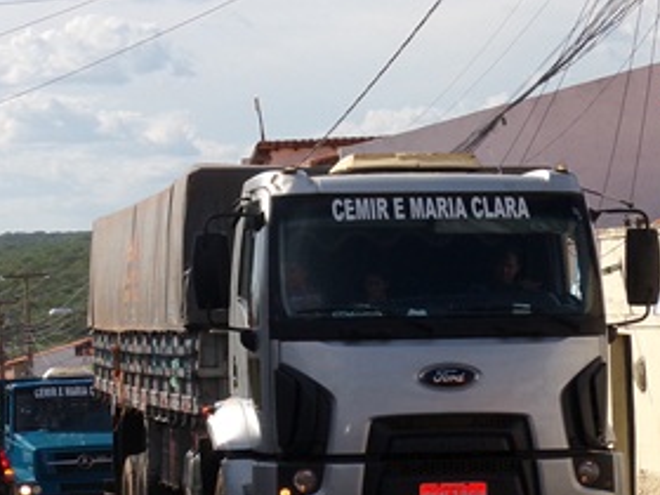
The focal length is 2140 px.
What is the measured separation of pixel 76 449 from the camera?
33439 mm

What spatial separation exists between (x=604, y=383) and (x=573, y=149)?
26.2 m

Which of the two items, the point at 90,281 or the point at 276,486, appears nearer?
the point at 276,486

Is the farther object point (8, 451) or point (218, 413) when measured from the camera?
point (8, 451)

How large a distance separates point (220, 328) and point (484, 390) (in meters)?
2.30

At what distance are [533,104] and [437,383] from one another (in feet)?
87.2

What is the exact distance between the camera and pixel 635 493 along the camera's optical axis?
1176 inches

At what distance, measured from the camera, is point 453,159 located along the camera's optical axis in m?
15.9

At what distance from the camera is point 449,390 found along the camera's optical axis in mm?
14026

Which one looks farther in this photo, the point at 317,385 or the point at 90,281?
the point at 90,281

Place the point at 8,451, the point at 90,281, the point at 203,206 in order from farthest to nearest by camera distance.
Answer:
1. the point at 8,451
2. the point at 90,281
3. the point at 203,206

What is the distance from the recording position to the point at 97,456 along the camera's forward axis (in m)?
33.5

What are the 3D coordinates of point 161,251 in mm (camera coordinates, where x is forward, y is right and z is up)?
(18605, -1464, -31)

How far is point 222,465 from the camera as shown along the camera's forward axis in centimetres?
1547

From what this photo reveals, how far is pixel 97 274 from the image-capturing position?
23.9 meters

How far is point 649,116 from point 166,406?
75.2 ft

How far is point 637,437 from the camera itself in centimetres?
3021

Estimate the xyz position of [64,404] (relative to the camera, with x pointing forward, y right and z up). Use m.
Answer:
(34.61, -4.29, -2.54)

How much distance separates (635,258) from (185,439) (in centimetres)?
471

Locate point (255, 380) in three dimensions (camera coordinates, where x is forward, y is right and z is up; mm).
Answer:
(14565, -505, -907)

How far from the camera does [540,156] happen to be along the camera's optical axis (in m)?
40.3

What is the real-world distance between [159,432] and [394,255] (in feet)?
19.0

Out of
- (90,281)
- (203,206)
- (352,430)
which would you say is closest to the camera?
(352,430)
